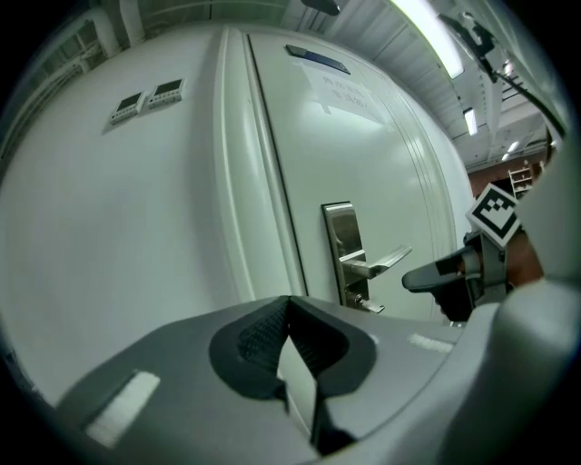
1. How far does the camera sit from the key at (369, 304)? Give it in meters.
It's roughly 0.232 meters from the lens.
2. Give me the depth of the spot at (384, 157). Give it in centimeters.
It's about 32.1 centimeters away.
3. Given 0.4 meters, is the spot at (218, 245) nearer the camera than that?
yes
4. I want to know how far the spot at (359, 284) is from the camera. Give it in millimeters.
Maybe 239 millimeters.
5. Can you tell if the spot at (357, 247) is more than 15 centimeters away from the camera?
yes
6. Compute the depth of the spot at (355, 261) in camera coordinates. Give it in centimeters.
Around 23.5 centimeters.
